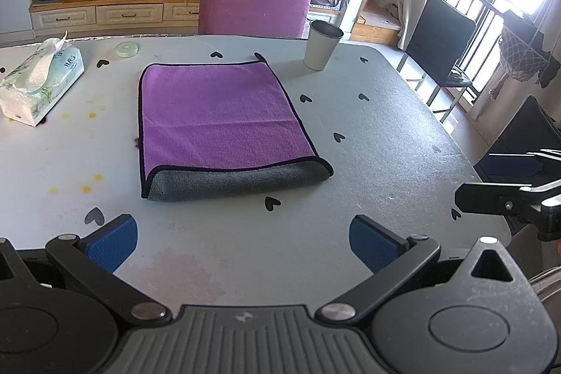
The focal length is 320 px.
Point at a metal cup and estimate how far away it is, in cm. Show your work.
Position in the image: (322, 45)
Opposite edges: (307, 38), (333, 53)
Size in the image = sqrt((333 - 307)^2 + (53 - 38)^2) = 30 px
Real size: about 6.7 cm
Distance = focal length * real size / size in the image = 320 * 6.7 / 30 = 71.5 cm
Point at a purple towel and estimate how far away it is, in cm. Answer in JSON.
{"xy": [221, 117], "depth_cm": 56.5}
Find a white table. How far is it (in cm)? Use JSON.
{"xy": [29, 156], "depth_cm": 43.2}
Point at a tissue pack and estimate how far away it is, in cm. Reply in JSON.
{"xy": [40, 85], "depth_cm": 46.0}
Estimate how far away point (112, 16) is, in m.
1.977
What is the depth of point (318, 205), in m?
0.476
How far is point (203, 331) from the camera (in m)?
0.056
